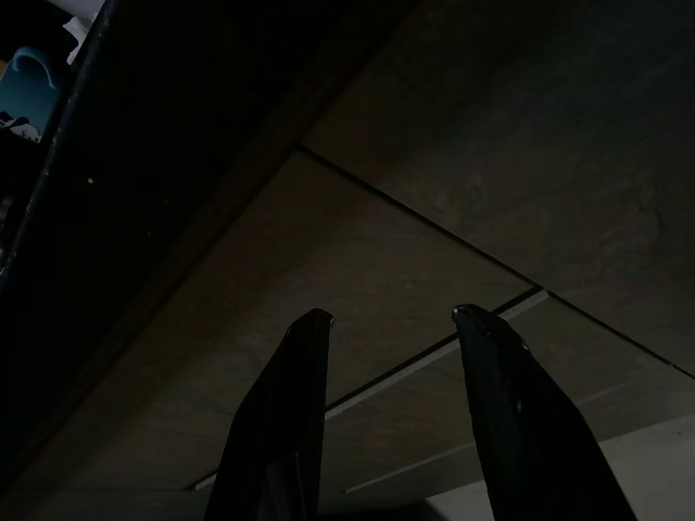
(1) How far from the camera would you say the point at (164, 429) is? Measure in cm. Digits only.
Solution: 41.0
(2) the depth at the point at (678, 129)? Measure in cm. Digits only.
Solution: 19.9
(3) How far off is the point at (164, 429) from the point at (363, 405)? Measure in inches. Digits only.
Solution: 7.3
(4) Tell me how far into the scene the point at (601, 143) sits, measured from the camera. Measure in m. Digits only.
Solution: 0.201
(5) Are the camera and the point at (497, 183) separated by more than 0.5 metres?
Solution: no
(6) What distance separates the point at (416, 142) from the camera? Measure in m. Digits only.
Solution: 0.187
